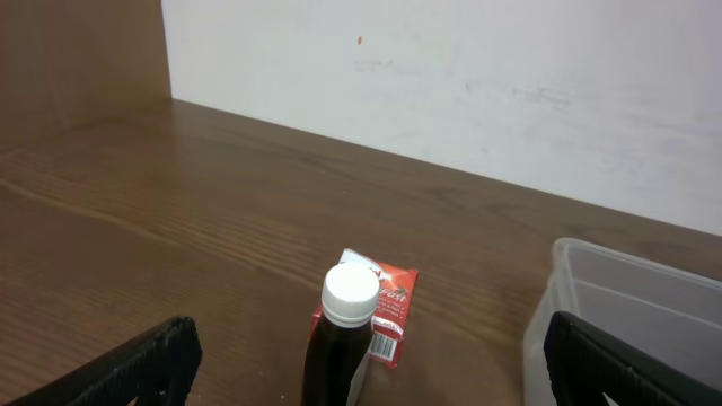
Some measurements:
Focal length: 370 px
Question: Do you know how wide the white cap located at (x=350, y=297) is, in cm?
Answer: 2.8 cm

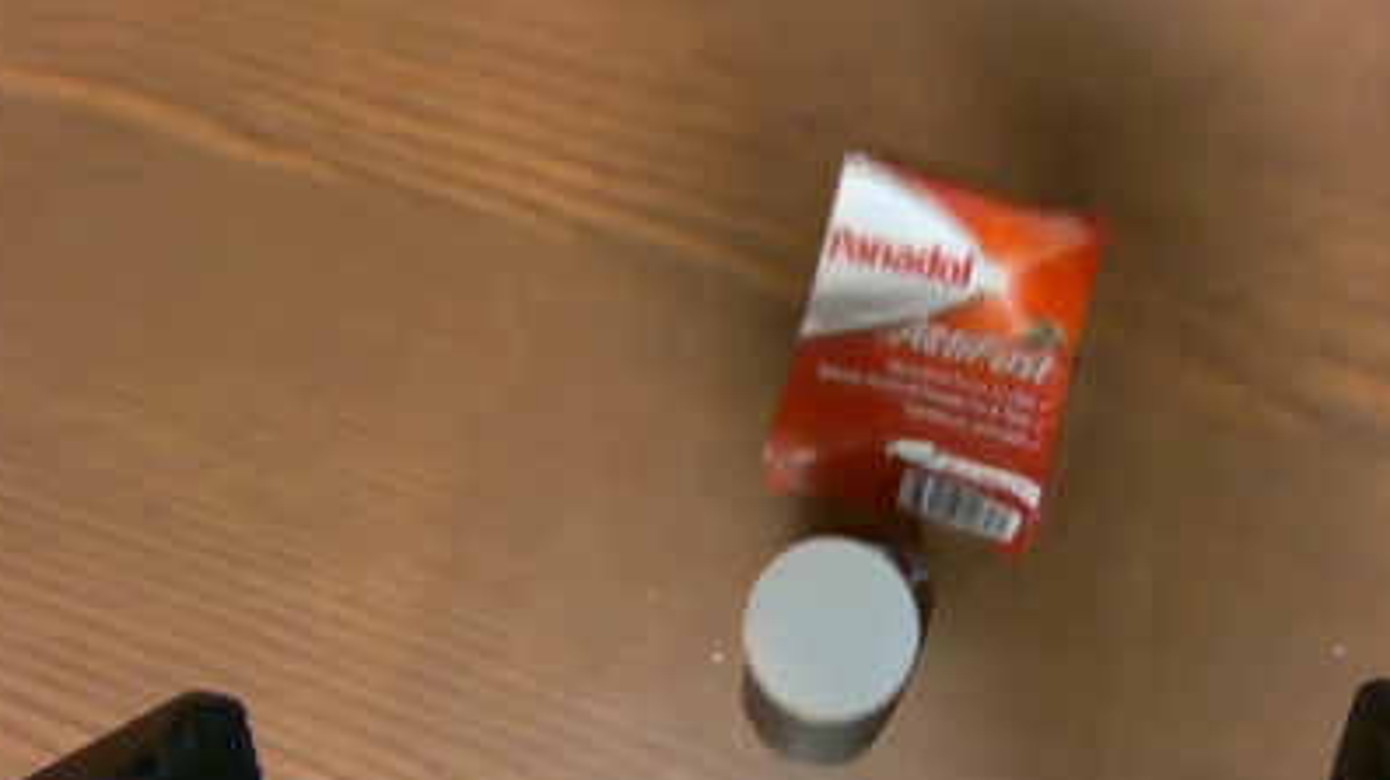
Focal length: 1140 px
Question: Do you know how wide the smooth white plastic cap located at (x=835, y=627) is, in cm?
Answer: 2.9 cm

